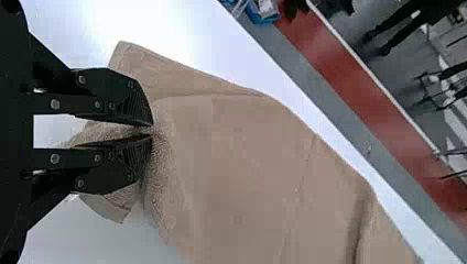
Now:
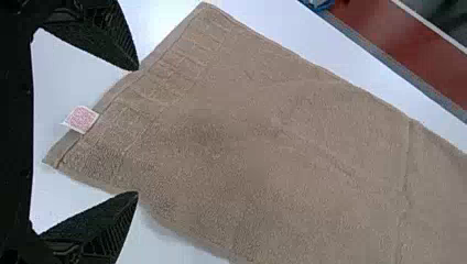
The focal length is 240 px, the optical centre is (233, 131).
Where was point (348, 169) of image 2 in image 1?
[257, 179]
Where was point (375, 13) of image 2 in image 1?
[312, 34]
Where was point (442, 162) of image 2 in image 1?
[331, 176]
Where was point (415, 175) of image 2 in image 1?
[310, 186]
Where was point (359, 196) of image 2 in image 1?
[263, 202]
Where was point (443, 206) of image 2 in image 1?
[325, 211]
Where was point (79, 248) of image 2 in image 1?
on the gripper
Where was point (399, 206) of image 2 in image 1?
[293, 211]
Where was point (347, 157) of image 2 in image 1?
[258, 169]
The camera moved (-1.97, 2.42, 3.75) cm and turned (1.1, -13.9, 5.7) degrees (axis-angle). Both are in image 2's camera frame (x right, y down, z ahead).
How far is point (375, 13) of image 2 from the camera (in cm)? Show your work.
Match in image 1: (312, 34)
Lens distortion: small
Corrected for the turn = (312, 34) rotated by (-1.1, 13.9, -5.7) degrees = (371, 17)
Parallax in x = 371 - 375 = -4 px, too small to triangulate
Estimated depth ≈ 219.2 cm
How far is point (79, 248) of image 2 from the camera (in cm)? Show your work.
Match in image 1: it moves with the camera, so can't triangulate
Estimated depth ≈ 10.5 cm
